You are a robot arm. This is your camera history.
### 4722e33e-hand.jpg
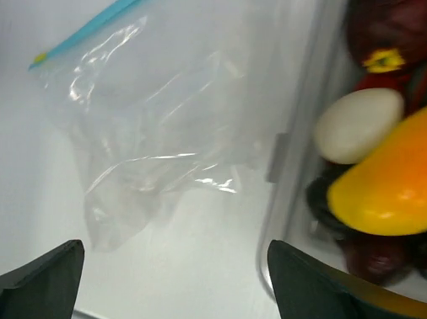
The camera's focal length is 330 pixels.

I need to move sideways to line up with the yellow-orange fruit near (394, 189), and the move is 13 cm to the right.
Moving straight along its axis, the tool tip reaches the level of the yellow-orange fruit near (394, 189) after 5 cm.
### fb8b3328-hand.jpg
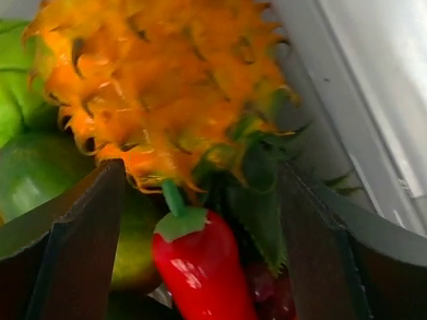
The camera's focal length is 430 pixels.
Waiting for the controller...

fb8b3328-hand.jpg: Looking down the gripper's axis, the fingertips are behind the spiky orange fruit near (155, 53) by 3 cm.
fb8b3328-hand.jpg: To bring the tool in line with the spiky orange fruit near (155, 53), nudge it left.
